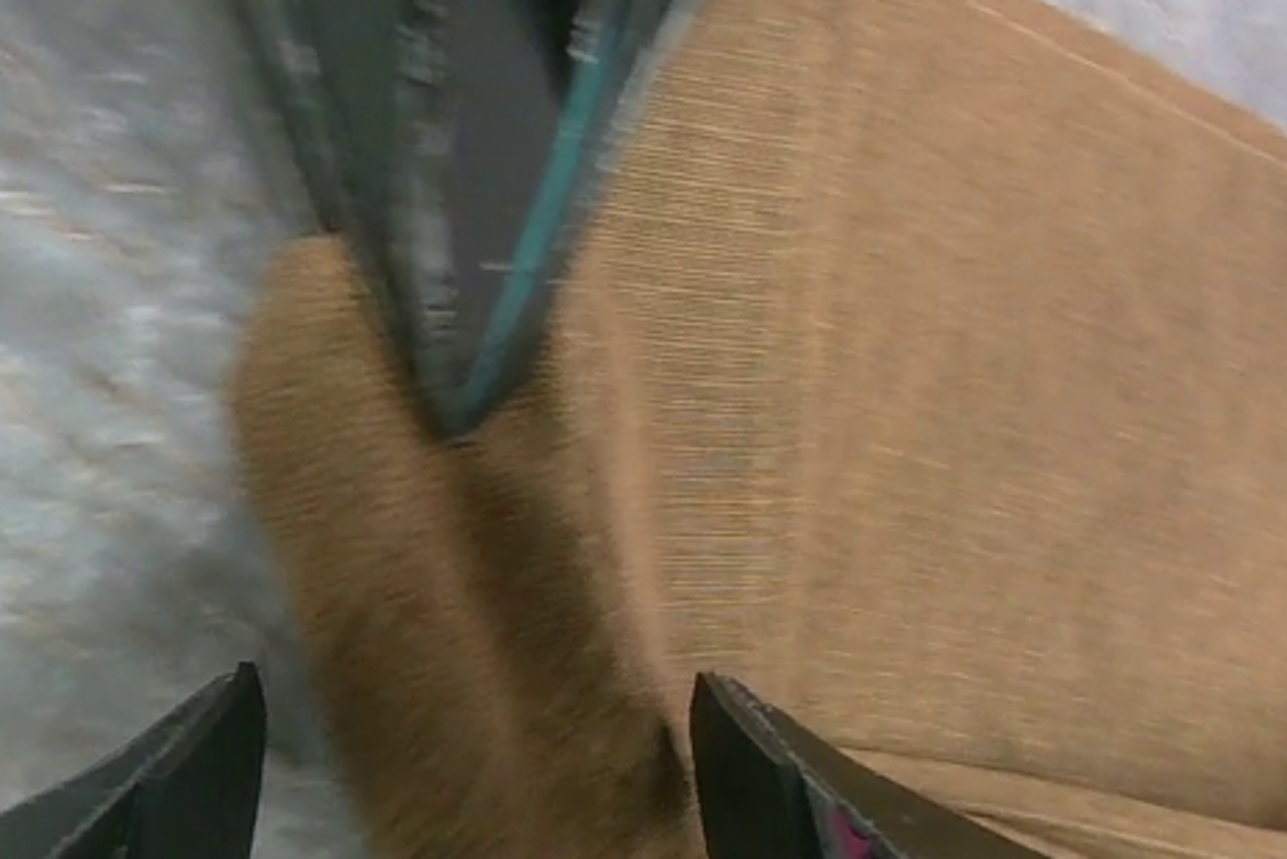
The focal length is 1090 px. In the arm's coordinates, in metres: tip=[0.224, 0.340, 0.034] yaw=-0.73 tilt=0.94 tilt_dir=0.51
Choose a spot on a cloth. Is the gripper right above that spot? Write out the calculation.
Cloth: at (918, 429)
Where the gripper would land: (457, 696)
Error right in the picture ≈ 0.102 m
Error up in the picture ≈ 0.044 m
Picture right, in the arm's axes = (cos(yaw), sin(yaw)) = (cos(-0.73), sin(-0.73)) = (0.745, -0.667)
Picture up, in the arm's axes = (-sin(yaw), cos(yaw)) = (0.667, 0.745)
Move = error right · picture right + error up · picture up = 0.102 · (0.745, -0.667) + 0.044 · (0.667, 0.745) = (0.105, -0.035) m
Goal = tip + move = (0.224, 0.340) + (0.105, -0.035) = (0.329, 0.305) m
Length of the move = √(0.105² + (-0.035)²) = 0.111 m
Lined up (within 0.02 m)? 0.111 ≥ 0.02, so no
